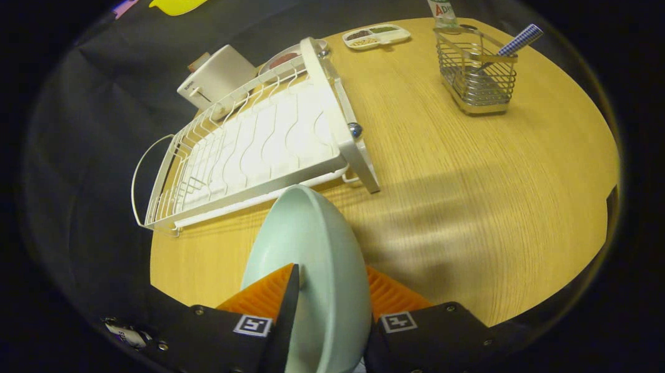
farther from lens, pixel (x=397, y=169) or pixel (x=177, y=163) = pixel (x=177, y=163)
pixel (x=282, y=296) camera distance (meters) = 0.093
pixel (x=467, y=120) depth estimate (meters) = 0.193
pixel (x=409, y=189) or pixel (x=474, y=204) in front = pixel (x=474, y=204)
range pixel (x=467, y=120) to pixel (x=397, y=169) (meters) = 0.117
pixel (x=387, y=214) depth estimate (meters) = 0.188
